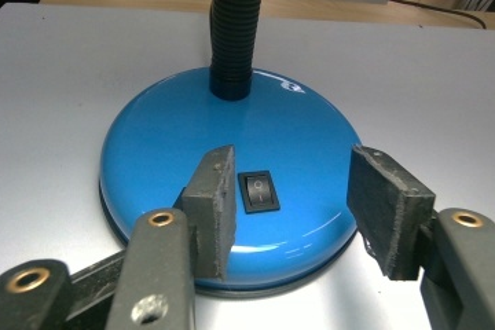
grip width for the black rocker switch near x=255, y=182: 1.4 centimeters.
estimated depth of the black rocker switch near x=255, y=182: 13.3 centimeters.
